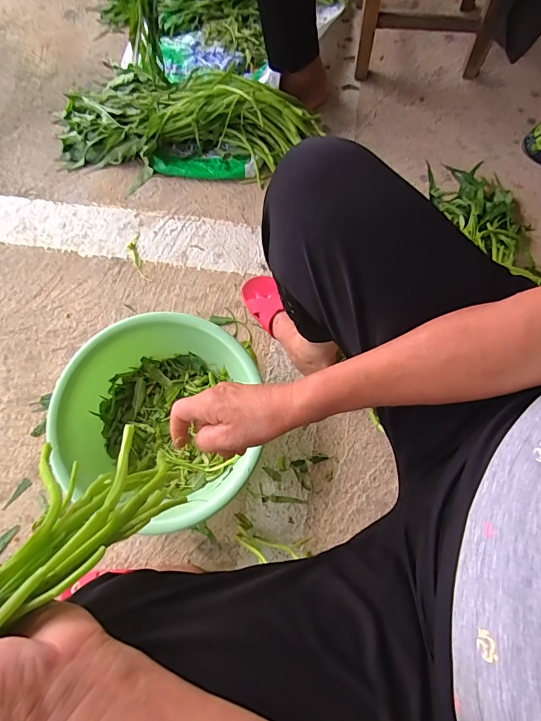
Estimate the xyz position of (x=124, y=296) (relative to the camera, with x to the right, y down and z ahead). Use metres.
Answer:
(-0.296, -0.130, 0.821)

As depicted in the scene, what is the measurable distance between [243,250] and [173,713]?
75.4 centimetres

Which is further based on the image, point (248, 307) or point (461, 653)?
point (248, 307)

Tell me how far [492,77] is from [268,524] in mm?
1112

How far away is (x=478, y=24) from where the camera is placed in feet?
2.75

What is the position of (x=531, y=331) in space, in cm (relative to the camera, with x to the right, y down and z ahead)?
(18.9, -2.1, 29.4)

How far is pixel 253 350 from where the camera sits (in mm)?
793

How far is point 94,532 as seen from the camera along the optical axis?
0.29m

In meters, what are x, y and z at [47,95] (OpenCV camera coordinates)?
(-0.510, -0.607, 0.928)

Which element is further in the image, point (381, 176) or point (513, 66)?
point (513, 66)

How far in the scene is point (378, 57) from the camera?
954 mm

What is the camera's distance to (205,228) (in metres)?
0.86

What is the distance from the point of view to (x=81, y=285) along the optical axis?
82.7cm

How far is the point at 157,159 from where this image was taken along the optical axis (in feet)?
2.84

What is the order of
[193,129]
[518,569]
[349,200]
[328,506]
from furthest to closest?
[193,129], [328,506], [349,200], [518,569]

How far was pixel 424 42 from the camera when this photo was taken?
3.202ft

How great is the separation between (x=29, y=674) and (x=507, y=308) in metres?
0.39

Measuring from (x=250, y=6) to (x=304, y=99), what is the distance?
0.906 ft

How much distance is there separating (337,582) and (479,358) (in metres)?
0.22

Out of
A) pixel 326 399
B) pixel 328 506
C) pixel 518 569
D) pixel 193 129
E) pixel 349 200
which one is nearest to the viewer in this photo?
pixel 518 569

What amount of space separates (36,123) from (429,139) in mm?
891

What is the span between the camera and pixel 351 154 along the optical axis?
1.238 ft

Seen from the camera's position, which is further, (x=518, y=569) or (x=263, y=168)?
(x=263, y=168)
